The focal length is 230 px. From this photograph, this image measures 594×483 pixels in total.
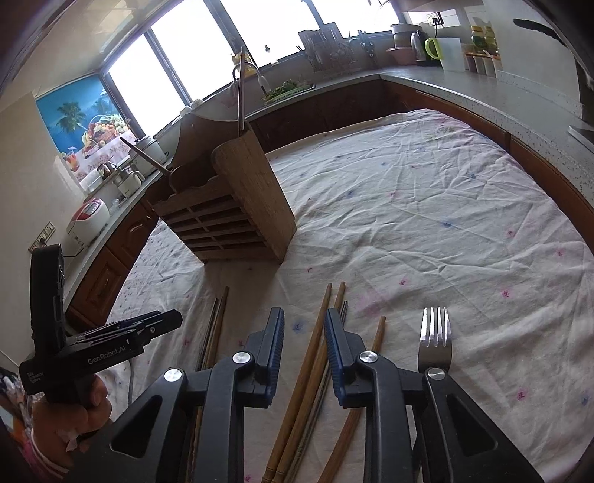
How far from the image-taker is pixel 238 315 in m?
0.22

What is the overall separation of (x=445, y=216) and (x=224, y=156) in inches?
8.70

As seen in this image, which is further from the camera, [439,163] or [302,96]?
[302,96]

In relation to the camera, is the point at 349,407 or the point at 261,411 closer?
the point at 349,407

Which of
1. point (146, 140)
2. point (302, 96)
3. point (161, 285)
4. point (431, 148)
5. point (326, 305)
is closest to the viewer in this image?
point (326, 305)

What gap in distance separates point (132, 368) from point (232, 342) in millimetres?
188

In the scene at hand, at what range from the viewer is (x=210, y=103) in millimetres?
1442

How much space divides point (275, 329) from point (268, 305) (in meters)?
0.12

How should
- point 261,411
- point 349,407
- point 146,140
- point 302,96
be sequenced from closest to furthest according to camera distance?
point 349,407 < point 261,411 < point 302,96 < point 146,140

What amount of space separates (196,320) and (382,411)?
0.24 metres

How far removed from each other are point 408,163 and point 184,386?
13.65 inches

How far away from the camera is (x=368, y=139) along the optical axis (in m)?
0.39

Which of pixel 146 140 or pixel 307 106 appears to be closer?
pixel 307 106

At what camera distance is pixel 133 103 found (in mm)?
1457

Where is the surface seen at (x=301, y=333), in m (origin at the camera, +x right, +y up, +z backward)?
(0.000, -0.066, -0.185)

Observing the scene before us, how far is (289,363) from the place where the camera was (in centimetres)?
17.0

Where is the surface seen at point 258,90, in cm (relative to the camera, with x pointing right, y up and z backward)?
(-31.9, 120.8, -134.0)

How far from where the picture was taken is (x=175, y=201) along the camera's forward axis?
221mm

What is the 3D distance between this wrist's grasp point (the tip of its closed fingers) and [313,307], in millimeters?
70

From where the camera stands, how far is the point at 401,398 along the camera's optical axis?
0.184 ft

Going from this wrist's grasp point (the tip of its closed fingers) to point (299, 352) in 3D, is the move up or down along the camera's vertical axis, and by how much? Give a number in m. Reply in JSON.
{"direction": "down", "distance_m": 0.042}

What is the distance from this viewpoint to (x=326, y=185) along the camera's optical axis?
32.5 cm

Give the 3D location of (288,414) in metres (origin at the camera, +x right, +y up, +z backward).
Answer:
(-0.010, -0.118, -0.139)

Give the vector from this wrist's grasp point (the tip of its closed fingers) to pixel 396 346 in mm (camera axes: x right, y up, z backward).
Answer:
(67, -30, -17)

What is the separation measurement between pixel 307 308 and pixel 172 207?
0.621ft

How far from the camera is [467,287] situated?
5.77 inches

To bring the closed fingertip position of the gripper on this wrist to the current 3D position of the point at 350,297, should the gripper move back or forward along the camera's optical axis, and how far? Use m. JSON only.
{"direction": "forward", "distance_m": 0.060}
